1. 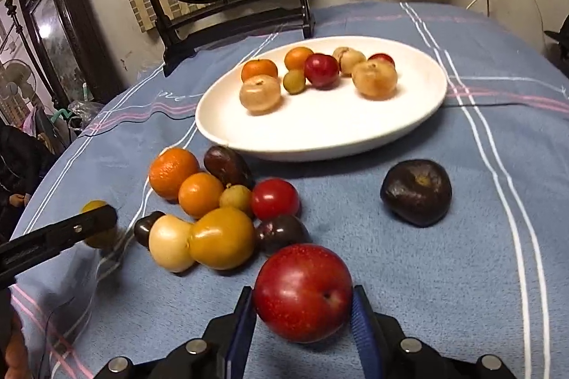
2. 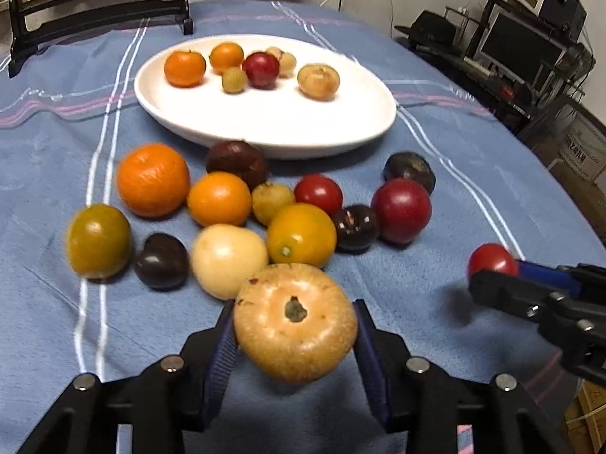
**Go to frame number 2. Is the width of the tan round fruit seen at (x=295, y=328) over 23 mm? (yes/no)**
Yes.

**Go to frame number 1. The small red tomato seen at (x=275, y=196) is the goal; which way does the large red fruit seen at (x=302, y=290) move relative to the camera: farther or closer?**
Farther.

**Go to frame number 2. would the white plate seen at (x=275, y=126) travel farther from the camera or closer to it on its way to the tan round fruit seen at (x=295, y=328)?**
Closer.

